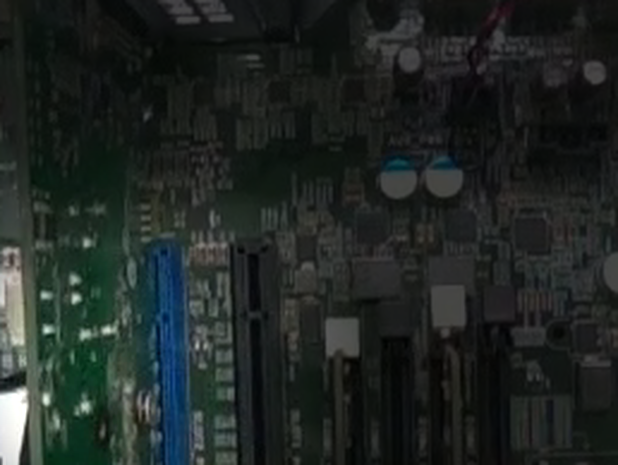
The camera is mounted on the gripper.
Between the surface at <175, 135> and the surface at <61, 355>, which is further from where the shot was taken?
the surface at <175, 135>
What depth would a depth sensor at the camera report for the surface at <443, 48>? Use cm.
20.1 cm
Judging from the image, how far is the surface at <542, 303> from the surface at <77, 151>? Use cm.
9.9 cm
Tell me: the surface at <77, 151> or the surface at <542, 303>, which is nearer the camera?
the surface at <77, 151>
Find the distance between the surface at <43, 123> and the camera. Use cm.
14.2 cm
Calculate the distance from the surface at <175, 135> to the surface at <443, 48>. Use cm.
5.9 cm
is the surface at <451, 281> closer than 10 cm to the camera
nope
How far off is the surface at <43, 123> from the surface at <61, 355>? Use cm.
3.4 cm
